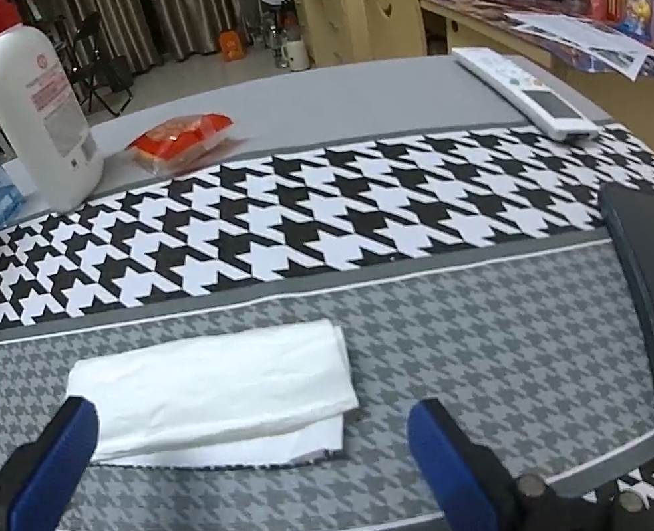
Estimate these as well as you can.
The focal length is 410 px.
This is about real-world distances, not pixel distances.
What's the length of the vector from the spot at (x=464, y=413) to the spot at (x=118, y=257)? -> They're about 19.8 cm apart.
The spot at (x=118, y=257) is how far from the camera? -> The depth is 21.5 cm.
Are the camera and the spot at (x=331, y=226) less than 50 cm apart? -> yes
